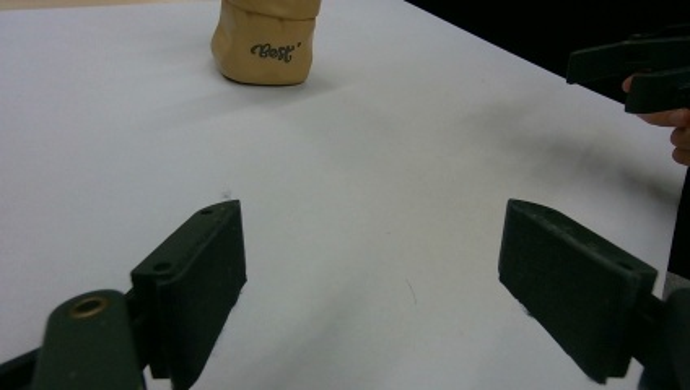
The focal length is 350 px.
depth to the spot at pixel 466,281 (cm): 19.6
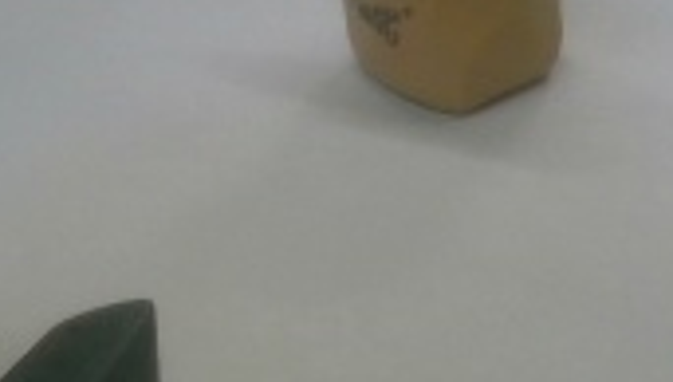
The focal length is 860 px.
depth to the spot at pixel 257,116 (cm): 33.5
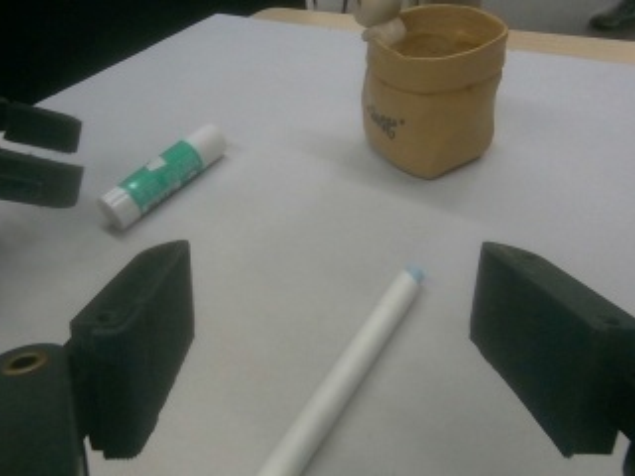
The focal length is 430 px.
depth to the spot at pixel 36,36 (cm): 73.4
